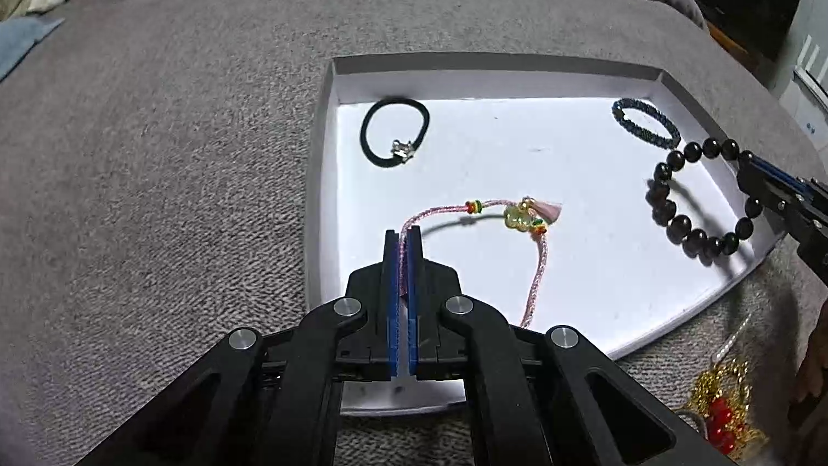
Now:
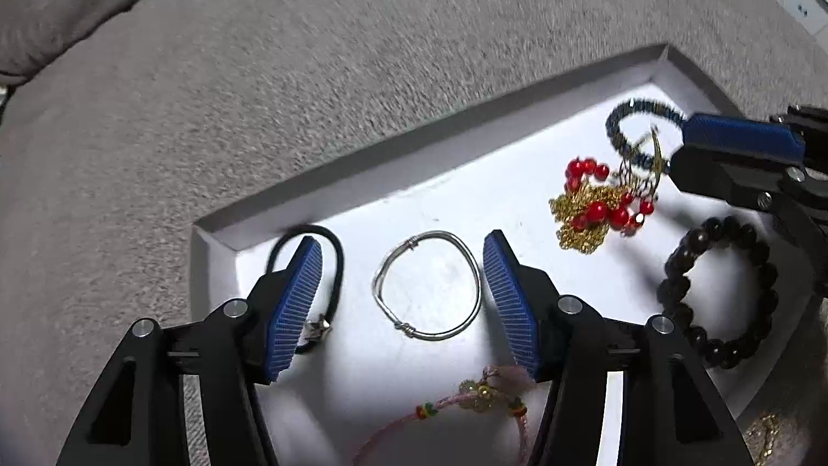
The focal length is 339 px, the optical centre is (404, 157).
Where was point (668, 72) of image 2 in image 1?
[661, 92]
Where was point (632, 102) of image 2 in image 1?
[632, 100]
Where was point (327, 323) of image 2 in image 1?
[412, 149]
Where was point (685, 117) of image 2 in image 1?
[671, 121]
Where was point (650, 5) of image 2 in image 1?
[662, 66]
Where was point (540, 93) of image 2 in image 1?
[573, 66]
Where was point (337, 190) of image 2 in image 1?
[439, 76]
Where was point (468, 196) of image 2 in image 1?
[518, 112]
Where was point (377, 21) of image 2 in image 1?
[465, 16]
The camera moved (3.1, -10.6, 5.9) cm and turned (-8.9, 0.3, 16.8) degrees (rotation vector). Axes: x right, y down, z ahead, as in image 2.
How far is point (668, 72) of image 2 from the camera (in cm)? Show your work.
In image 1: (661, 92)
Lens distortion: too large to triangulate
Estimated depth ≈ 16.7 cm
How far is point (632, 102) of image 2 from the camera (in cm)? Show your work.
In image 1: (632, 100)
Lens distortion: too large to triangulate
Estimated depth ≈ 17.0 cm
